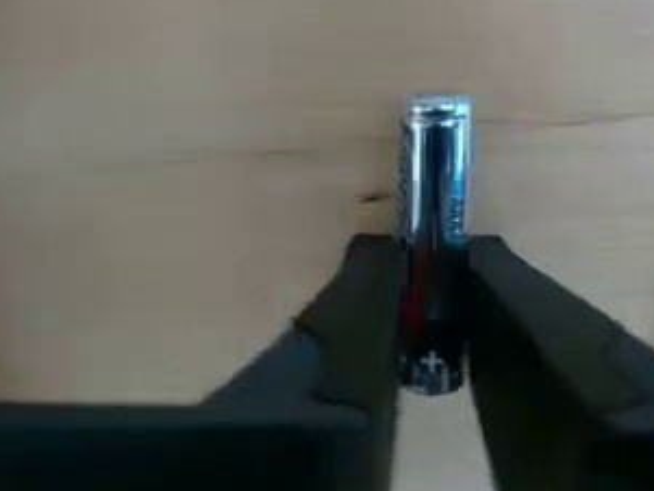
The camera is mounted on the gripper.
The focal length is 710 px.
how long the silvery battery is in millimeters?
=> About 41 millimeters
